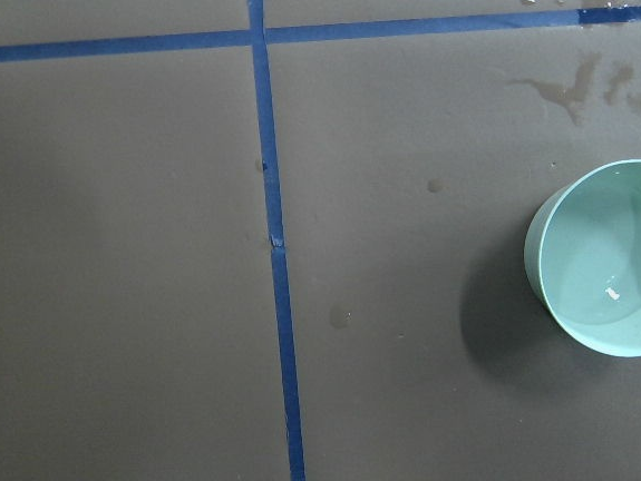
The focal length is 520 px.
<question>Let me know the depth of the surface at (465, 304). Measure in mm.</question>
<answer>347 millimeters.</answer>
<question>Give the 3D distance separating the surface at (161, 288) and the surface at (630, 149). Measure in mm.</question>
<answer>325 millimeters.</answer>
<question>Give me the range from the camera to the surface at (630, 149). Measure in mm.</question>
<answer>345 millimeters.</answer>
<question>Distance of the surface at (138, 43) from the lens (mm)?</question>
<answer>323 millimeters.</answer>
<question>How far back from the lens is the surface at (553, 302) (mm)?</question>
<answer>343 millimeters.</answer>
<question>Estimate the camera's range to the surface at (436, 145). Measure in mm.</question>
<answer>338 millimeters.</answer>
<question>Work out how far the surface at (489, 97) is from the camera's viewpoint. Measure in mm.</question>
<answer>337 millimeters.</answer>
